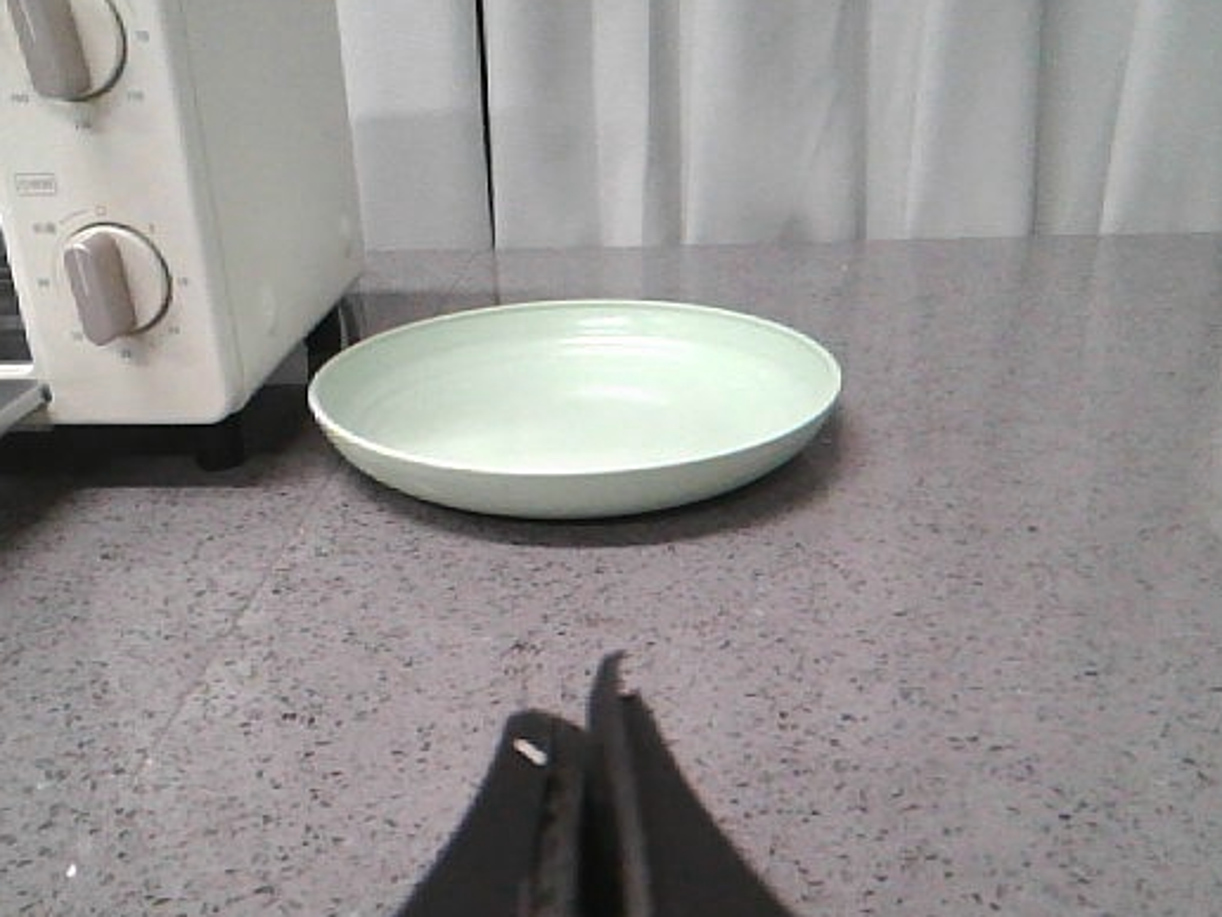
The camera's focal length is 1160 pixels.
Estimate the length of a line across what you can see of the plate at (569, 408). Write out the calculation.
Real span ≈ 18.5 cm
Edges: (313, 409), (827, 409)
Apparent span = 827 - 313 = 514 px
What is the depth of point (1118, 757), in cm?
26.4
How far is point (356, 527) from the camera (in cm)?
38.7
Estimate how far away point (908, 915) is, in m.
0.223
